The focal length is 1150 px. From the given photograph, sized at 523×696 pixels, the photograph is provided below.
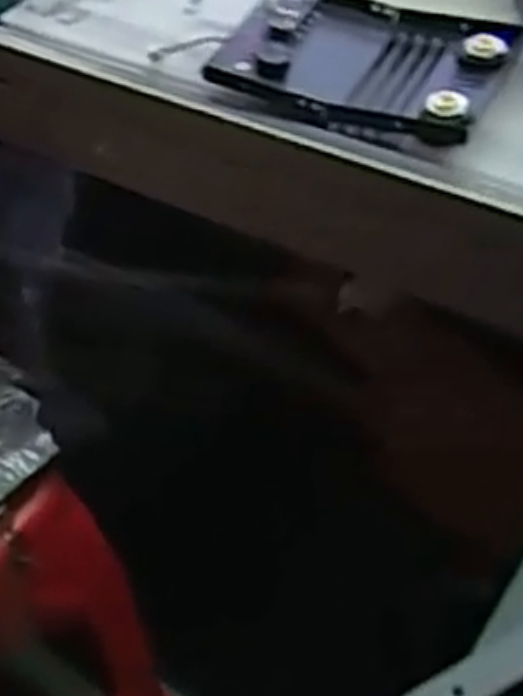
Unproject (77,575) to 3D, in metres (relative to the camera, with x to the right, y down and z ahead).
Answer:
(-0.160, 0.198, 0.986)

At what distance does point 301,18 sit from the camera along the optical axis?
0.951m

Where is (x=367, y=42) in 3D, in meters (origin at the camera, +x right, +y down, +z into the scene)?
(0.083, -0.244, 0.937)

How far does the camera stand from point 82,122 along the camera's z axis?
95.4 cm

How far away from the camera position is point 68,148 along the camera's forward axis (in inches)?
38.66

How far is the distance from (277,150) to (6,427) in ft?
1.105

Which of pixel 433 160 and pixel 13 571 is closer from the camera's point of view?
pixel 433 160

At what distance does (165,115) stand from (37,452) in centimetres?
30.0

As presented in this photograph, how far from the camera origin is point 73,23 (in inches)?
38.98

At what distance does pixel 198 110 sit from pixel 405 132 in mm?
162

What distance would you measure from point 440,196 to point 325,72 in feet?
0.557

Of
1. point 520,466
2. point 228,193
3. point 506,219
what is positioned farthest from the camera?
point 520,466

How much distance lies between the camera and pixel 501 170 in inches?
32.65

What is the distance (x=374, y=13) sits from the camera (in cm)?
95.9

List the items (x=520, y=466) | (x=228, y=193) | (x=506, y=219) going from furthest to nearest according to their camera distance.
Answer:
(x=520, y=466) > (x=228, y=193) > (x=506, y=219)

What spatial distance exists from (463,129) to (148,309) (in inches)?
28.22

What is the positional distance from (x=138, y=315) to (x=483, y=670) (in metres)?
1.135

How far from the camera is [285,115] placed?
873 mm

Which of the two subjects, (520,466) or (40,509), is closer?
(40,509)

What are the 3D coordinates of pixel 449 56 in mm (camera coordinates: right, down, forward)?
(143, -225, 911)

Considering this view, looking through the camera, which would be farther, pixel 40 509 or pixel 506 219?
pixel 40 509

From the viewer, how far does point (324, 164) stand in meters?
0.856

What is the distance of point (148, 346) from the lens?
1.484m
